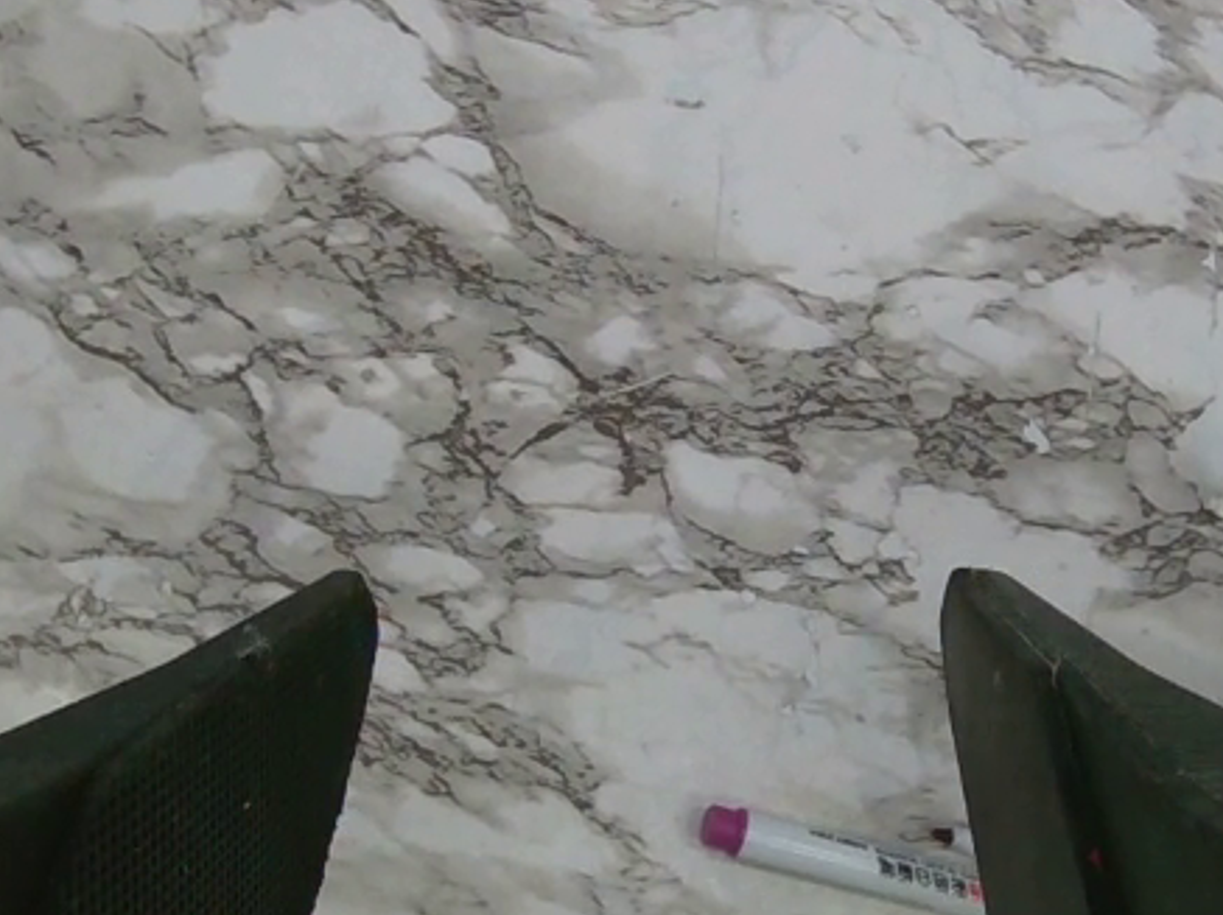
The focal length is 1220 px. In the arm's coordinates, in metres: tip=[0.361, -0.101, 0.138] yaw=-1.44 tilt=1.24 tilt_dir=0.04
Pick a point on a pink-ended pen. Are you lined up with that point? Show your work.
Pink-ended pen: pixel (790, 849)
Going straight down, the gripper lands at: (531, 727)
Error right in the picture ~ 0.056 m
Error up in the picture ~ -0.026 m
Picture right, in the arm's axes = (cos(yaw), sin(yaw)) = (cos(-1.44), sin(-1.44)) = (0.130, -0.991)
Picture up, in the arm's axes = (-sin(yaw), cos(yaw)) = (0.991, 0.130)
Move = error right * picture right + error up * picture up = 0.056 * (0.130, -0.991) + (-0.026) * (0.991, 0.130) = (-0.018, -0.059) m
Target = tip + move = (0.361, -0.101) + (-0.018, -0.059) = (0.343, -0.160) m
Length of the move = sqrt((-0.018)**2 + (-0.059)**2) = 0.062 m
Lined up (within 0.02 m)? 0.062 >= 0.02, so no
